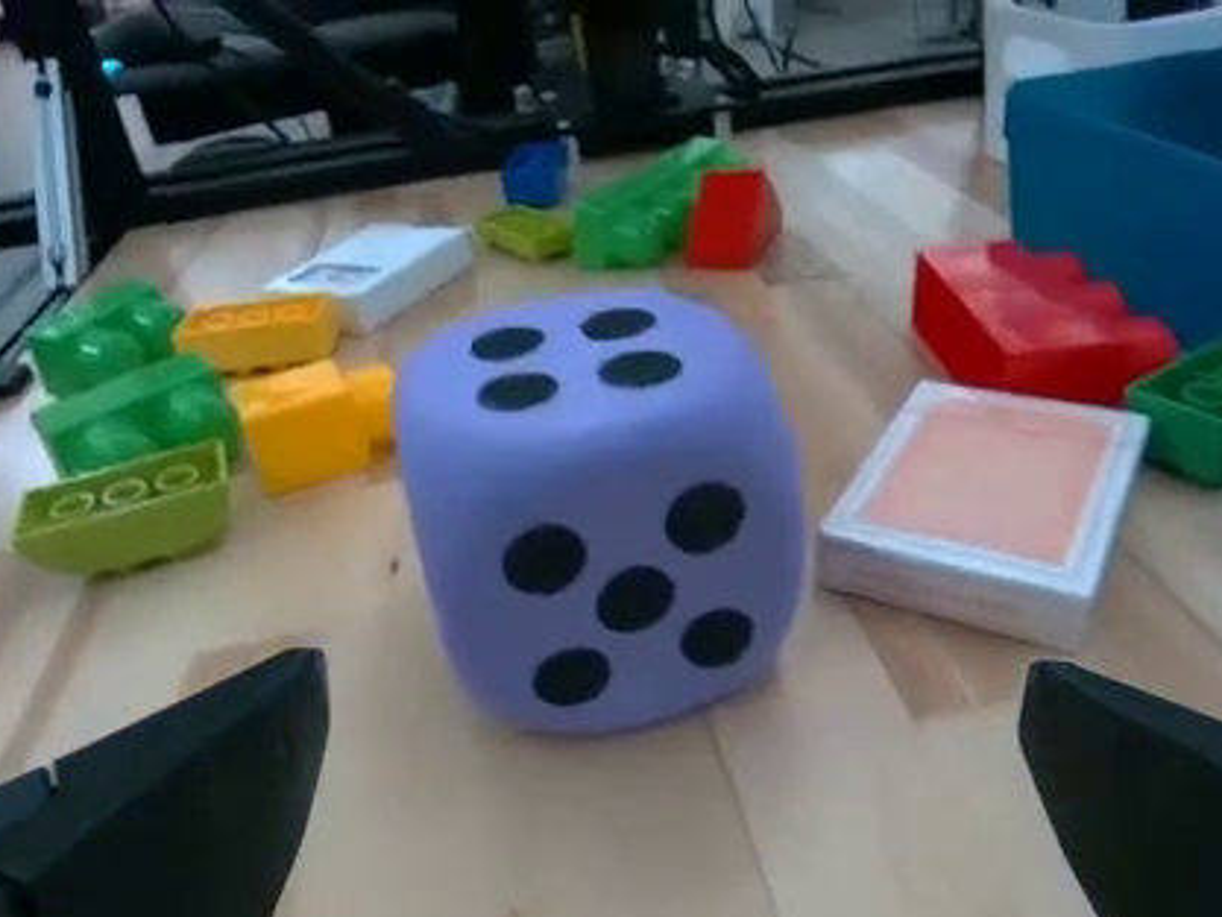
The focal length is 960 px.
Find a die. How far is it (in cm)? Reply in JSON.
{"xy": [593, 426], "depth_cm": 18.4}
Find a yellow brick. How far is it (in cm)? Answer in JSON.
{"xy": [279, 332], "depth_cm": 40.9}
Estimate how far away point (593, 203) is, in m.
0.467
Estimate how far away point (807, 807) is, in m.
0.201
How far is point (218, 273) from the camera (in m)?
0.551
